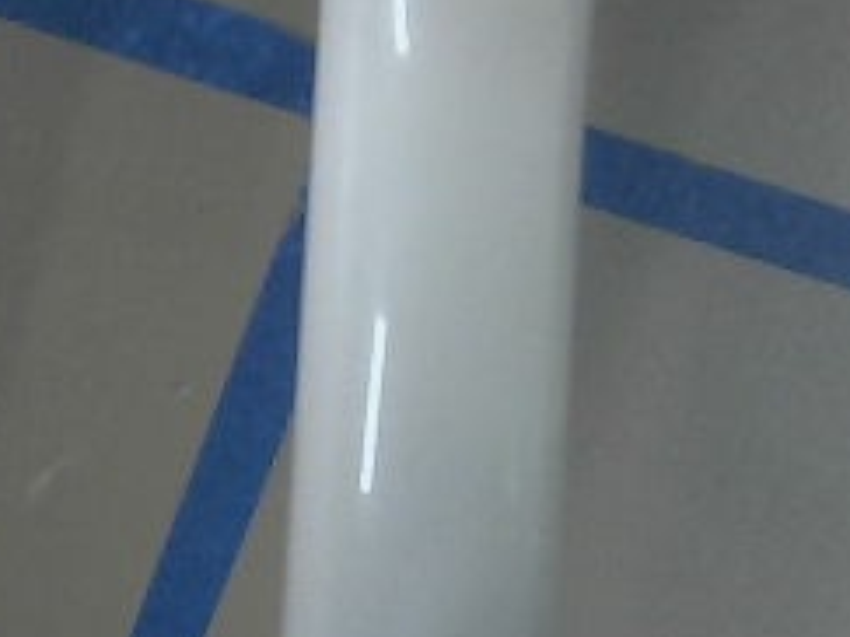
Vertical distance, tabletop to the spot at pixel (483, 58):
6.6 centimetres
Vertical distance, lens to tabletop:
18.7 centimetres
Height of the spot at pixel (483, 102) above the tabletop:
6.7 centimetres
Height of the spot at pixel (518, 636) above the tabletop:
7.7 centimetres
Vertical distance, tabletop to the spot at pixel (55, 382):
0.0 centimetres
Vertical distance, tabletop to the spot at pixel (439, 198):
6.9 centimetres
